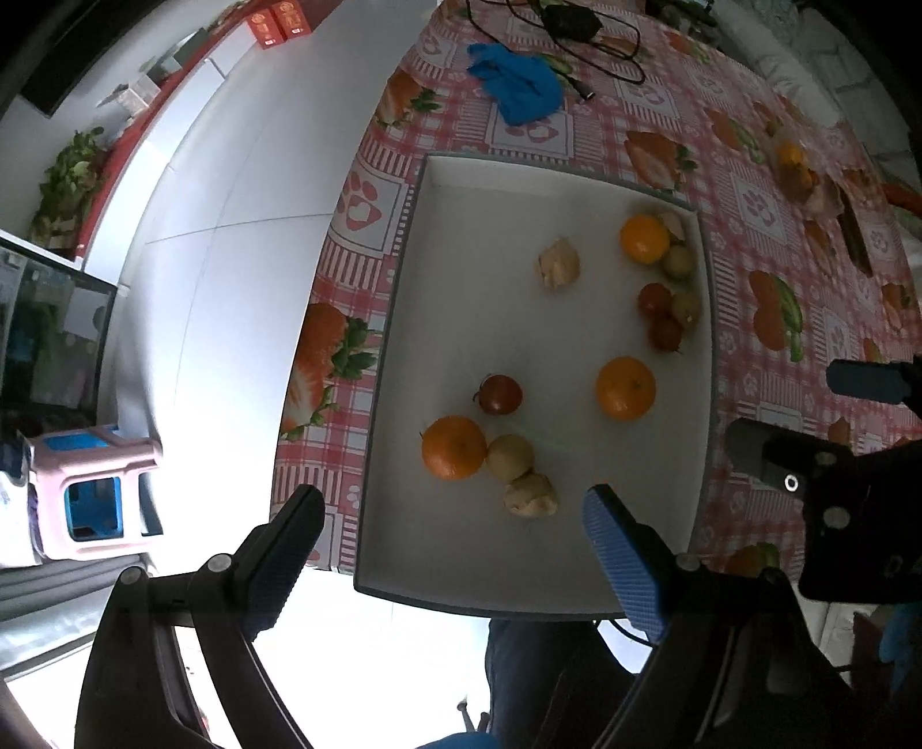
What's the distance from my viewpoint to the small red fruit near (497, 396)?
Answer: It's roughly 20 centimetres from the lens.
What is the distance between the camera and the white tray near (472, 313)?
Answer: Roughly 22 centimetres from the viewpoint.
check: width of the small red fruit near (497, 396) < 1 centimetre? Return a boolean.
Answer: False
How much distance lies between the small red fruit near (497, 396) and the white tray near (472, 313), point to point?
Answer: Roughly 6 centimetres.
